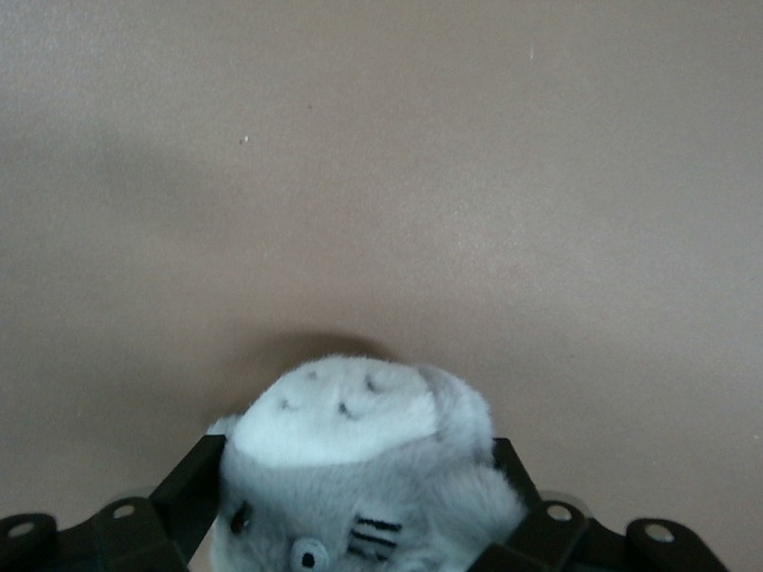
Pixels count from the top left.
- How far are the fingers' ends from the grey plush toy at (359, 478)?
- 4.8 cm.
